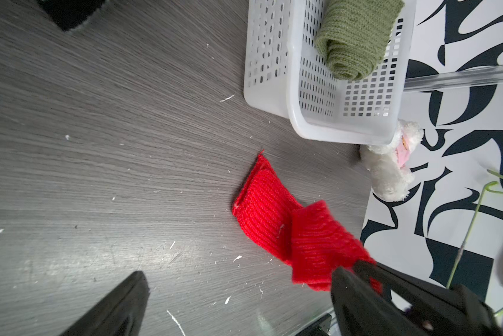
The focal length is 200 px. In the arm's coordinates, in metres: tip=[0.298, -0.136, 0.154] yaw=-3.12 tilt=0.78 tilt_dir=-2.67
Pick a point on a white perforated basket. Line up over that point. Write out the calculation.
White perforated basket: at (333, 109)
Going straight down, the gripper lands at: (143, 208)
Error right in the image ~ 0.371 m
Error up in the image ~ 0.117 m
Image right, in the arm's axes = (cos(yaw), sin(yaw)) = (cos(-3.12), sin(-3.12)) = (-1.000, -0.022)
Image up, in the arm's axes = (-sin(yaw), cos(yaw)) = (0.022, -1.000)
Move = error right * image right + error up * image up = 0.371 * (-1.000, -0.022) + 0.117 * (0.022, -1.000) = (-0.368, -0.125) m
Goal = tip + move = (0.298, -0.136) + (-0.368, -0.125) = (-0.070, -0.261) m
Length of the move = sqrt((-0.368)**2 + (-0.125)**2) = 0.389 m
Lined up already (within 0.02 m)? 0.389 >= 0.02, so no
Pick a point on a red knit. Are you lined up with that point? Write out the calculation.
Red knit: at (299, 234)
Going straight down, the gripper lands at: (143, 208)
Error right in the image ~ 0.173 m
Error up in the image ~ -0.054 m
Image right, in the arm's axes = (cos(yaw), sin(yaw)) = (cos(-3.12), sin(-3.12)) = (-1.000, -0.022)
Image up, in the arm's axes = (-sin(yaw), cos(yaw)) = (0.022, -1.000)
Move = error right * image right + error up * image up = 0.173 * (-1.000, -0.022) + (-0.054) * (0.022, -1.000) = (-0.174, 0.050) m
Goal = tip + move = (0.298, -0.136) + (-0.174, 0.050) = (0.124, -0.086) m
Length of the move = sqrt((-0.174)**2 + 0.050**2) = 0.181 m
Lined up (within 0.02 m)? 0.181 >= 0.02, so no
